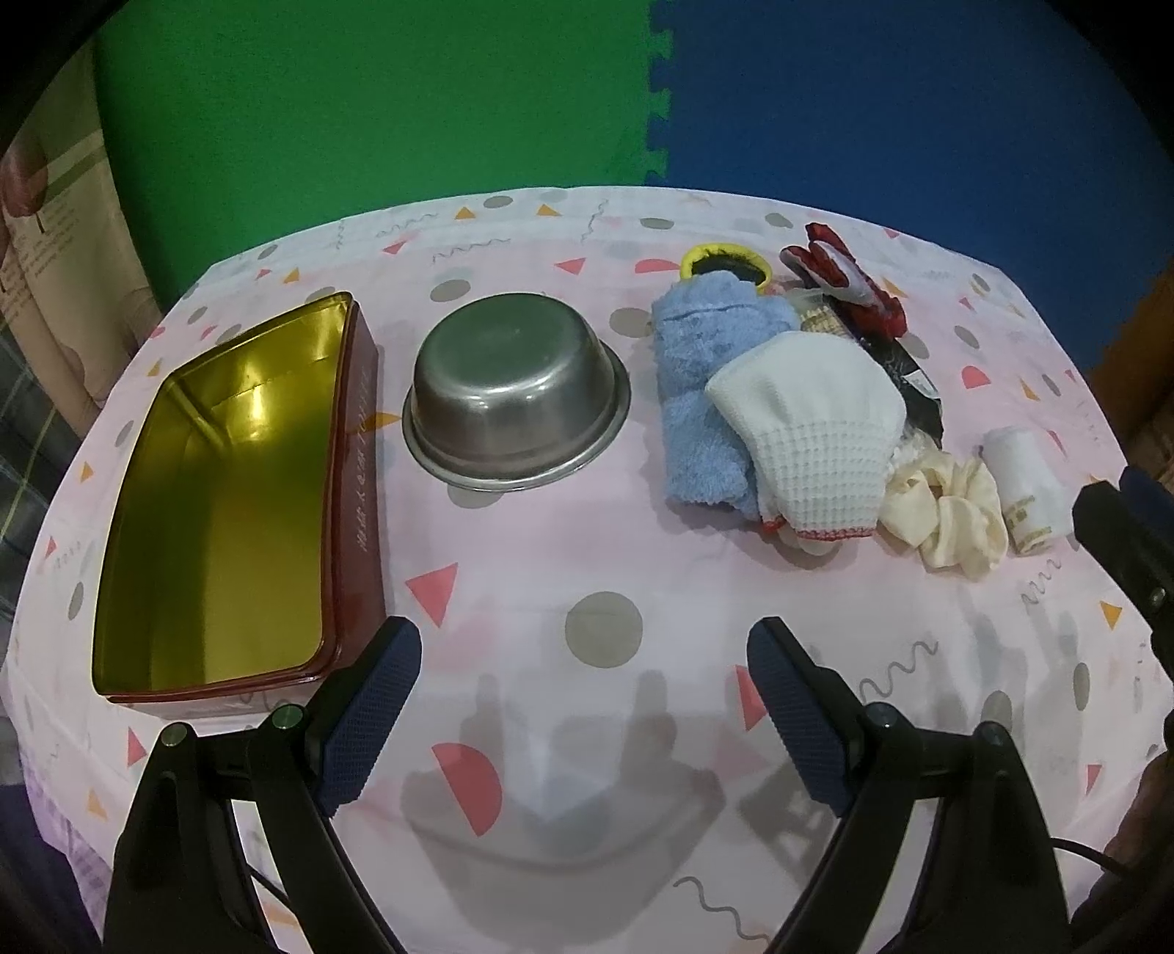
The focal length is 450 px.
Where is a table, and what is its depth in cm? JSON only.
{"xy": [557, 557], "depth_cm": 19.7}
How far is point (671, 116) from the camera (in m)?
0.344
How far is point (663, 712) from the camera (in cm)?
16.1
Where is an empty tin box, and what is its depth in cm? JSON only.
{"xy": [219, 500], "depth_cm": 21.8}
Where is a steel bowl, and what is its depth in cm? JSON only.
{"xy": [517, 404], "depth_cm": 20.0}
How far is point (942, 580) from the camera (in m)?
0.180
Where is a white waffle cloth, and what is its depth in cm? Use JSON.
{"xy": [807, 434], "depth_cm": 15.8}
